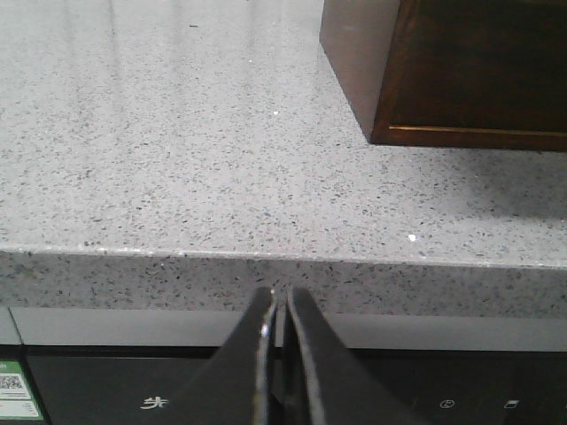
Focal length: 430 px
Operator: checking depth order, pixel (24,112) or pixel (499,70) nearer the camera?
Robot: Pixel (499,70) is closer.
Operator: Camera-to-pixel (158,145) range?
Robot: Somewhere near 25.1 cm.
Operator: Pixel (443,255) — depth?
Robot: Somewhere near 18.8 cm.
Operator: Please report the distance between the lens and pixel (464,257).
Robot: 18.8 cm from the camera.
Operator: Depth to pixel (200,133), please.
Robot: I'd say 26.7 cm.
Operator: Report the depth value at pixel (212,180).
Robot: 22.5 cm.
